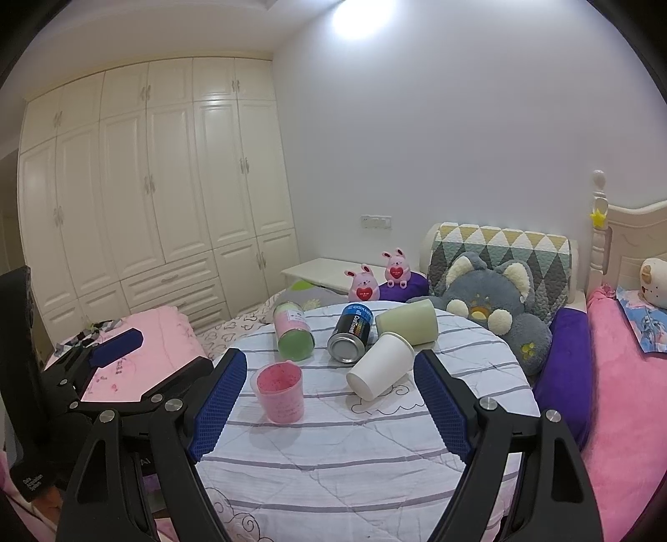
Which sits further from the lens, the surface at (x=162, y=314) or the surface at (x=246, y=261)?
(A) the surface at (x=162, y=314)
(B) the surface at (x=246, y=261)
(B)

Which sits further from the lens, the surface at (x=321, y=402) or the surface at (x=411, y=175)?
(A) the surface at (x=411, y=175)
(B) the surface at (x=321, y=402)
(A)

Which sits further from the lens, the surface at (x=327, y=145) or the surface at (x=440, y=192)?
(A) the surface at (x=327, y=145)
(B) the surface at (x=440, y=192)
(A)

